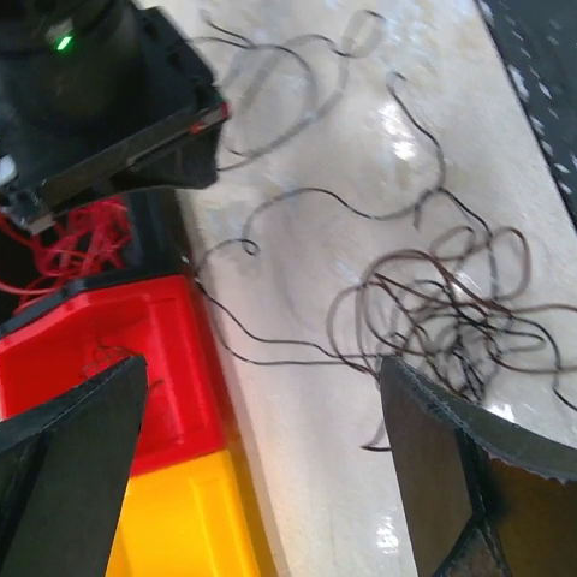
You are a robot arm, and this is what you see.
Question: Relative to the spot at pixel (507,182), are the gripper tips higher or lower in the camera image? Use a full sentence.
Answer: In the camera image, the gripper tips appear lower than the spot at pixel (507,182).

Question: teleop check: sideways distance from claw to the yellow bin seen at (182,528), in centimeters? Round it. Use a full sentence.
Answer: The sideways correction needed to align the end effector with the yellow bin is 7 cm left.

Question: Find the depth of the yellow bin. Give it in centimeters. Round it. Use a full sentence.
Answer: The yellow bin sits 36 cm from the camera.

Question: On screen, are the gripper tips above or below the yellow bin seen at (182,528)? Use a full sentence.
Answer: In the camera image, the gripper tips are above the yellow bin seen at (182,528).

